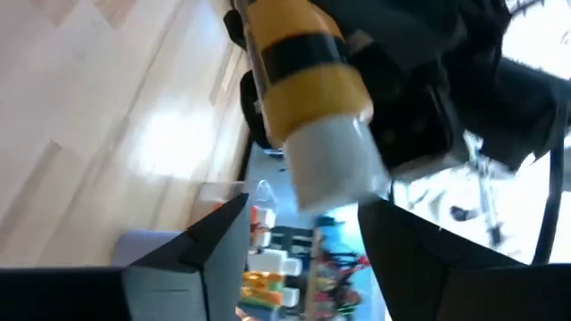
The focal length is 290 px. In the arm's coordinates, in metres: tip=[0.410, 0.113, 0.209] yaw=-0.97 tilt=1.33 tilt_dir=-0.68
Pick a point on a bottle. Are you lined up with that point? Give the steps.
Bottle: at (310, 86)
Going straight down, the gripper lands: left of the picture
Error right in the picture: about -0.024 m (measured parallel to the ground, though from here the point appears right of the landing spot)
Error up in the picture: about 0.041 m
Picture right, in the arm's axes = (cos(yaw), sin(yaw)) = (cos(-0.97), sin(-0.97)) = (0.565, -0.825)
Picture up, in the arm's axes = (-sin(yaw), cos(yaw)) = (0.825, 0.565)
Move = error right * picture right + error up * picture up = -0.024 * (0.565, -0.825) + 0.041 * (0.825, 0.565) = (0.020, 0.043) m
Target = tip + move = (0.410, 0.113) + (0.020, 0.043) = (0.430, 0.156) m
Length of the move = sqrt(0.020^2 + 0.043^2) = 0.047 m
Lined up (within 0.02 m)? 0.047 >= 0.02, so no
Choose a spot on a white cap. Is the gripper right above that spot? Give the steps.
White cap: at (340, 175)
Going straight down, the gripper lands: left of the picture
Error right in the picture: about -0.028 m (measured parallel to the ground, though from here the point appears right of the landing spot)
Error up in the picture: about 0.017 m
Picture right, in the arm's axes = (cos(yaw), sin(yaw)) = (cos(-0.97), sin(-0.97)) = (0.565, -0.825)
Picture up, in the arm's axes = (-sin(yaw), cos(yaw)) = (0.825, 0.565)
Move = error right * picture right + error up * picture up = -0.028 * (0.565, -0.825) + 0.017 * (0.825, 0.565) = (-0.002, 0.033) m
Target = tip + move = (0.410, 0.113) + (-0.002, 0.033) = (0.408, 0.146) m
Length of the move = sqrt((-0.002)^2 + 0.033^2) = 0.033 m
Lined up (within 0.02 m)? 0.033 >= 0.02, so no
